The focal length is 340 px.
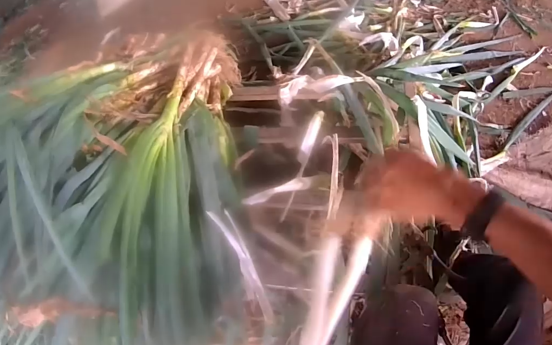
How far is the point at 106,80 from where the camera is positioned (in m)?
0.61

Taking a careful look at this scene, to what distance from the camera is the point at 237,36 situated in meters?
1.39

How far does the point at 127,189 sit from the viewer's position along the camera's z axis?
1.626 feet

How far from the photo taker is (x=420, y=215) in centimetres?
38.2

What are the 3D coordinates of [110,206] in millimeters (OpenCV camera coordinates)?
(-260, 59, 481)

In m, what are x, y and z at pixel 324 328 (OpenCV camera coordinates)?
(0.062, 0.206, 0.403)

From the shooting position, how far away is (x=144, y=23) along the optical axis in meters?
1.73

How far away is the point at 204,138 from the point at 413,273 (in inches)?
19.19

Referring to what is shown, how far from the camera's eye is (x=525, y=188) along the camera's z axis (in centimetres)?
80.3

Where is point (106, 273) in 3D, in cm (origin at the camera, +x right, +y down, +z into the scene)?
(-26.6, 16.6, 46.4)

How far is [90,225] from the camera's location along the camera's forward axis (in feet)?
1.51

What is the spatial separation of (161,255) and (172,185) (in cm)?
12.5

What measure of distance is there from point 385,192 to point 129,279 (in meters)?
0.41

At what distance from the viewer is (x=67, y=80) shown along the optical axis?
0.53m

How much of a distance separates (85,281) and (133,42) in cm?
71.7

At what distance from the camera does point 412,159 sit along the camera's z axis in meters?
0.39
